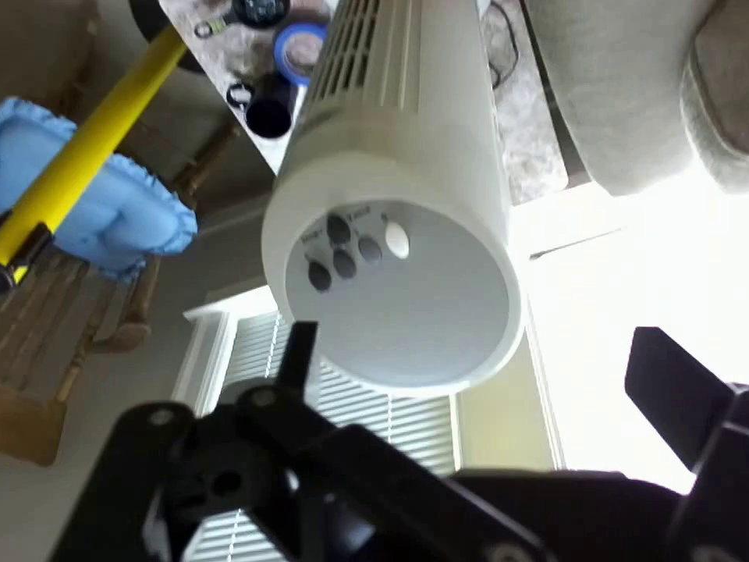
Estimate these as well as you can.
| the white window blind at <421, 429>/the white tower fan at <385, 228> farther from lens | the white window blind |
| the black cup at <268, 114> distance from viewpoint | 38.7 in |
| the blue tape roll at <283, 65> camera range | 38.1 in |
